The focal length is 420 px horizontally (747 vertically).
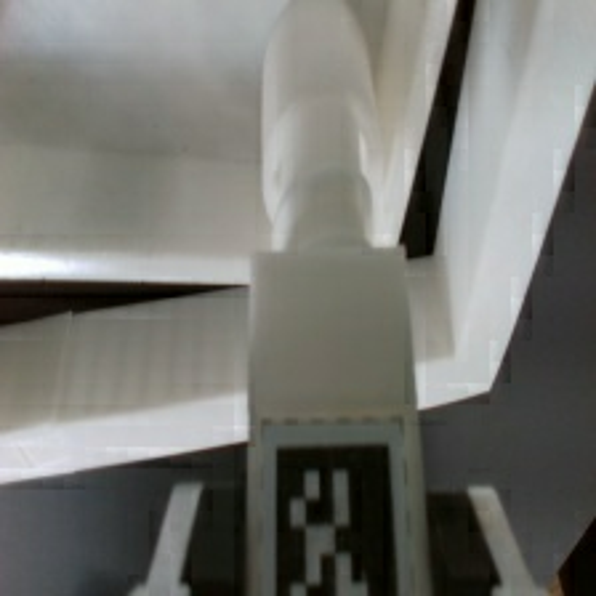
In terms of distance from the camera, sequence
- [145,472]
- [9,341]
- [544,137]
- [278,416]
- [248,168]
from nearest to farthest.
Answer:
[278,416]
[544,137]
[248,168]
[9,341]
[145,472]

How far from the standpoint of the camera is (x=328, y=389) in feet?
0.242

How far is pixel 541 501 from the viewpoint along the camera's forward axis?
0.997 ft

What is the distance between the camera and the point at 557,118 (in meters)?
0.112

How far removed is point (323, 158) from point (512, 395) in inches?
7.45

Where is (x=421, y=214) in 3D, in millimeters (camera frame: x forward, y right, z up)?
(167, 47, 18)

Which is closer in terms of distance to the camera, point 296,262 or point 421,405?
point 296,262

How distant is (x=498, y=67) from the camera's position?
0.384 ft

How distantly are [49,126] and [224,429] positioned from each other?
84mm

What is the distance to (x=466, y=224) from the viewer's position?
0.145m

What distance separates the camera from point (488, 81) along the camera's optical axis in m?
0.124

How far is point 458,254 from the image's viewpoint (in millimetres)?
153

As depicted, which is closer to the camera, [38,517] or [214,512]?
[214,512]

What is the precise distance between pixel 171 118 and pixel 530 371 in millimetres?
195

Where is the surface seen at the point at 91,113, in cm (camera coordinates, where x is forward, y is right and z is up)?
(12.9, -6.4, 3.1)

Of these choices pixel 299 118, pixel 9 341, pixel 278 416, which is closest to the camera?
pixel 278 416

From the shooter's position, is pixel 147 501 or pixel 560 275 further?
pixel 147 501

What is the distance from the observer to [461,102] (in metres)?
0.144

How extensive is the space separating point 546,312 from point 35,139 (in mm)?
215

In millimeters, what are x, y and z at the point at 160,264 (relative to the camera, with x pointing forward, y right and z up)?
(123, -41, 5)

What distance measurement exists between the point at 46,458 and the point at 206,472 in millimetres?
92

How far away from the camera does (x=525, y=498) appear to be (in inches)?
11.80

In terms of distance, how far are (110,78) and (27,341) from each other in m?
0.087
